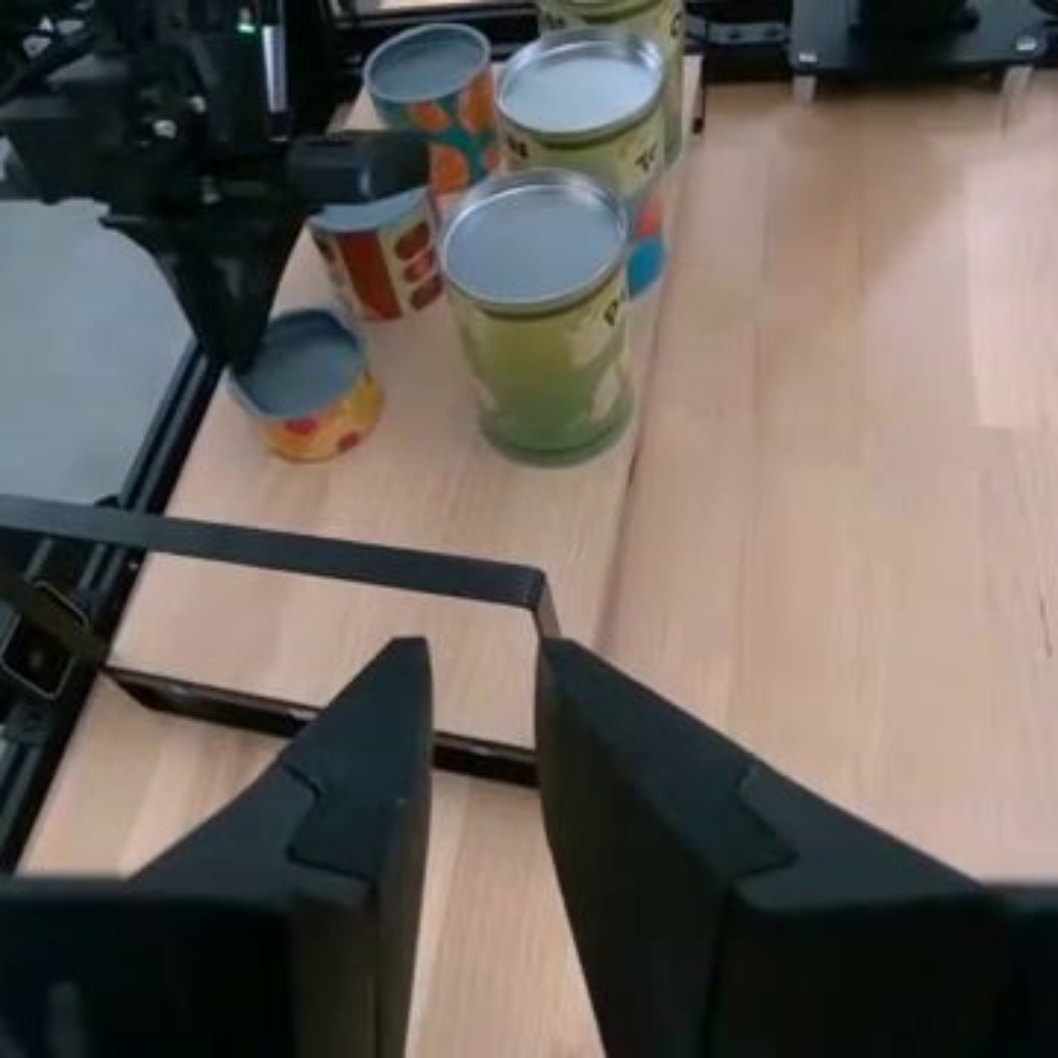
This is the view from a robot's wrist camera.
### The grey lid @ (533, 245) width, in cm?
approx. 6.4 cm

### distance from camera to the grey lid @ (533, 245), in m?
approx. 0.333 m

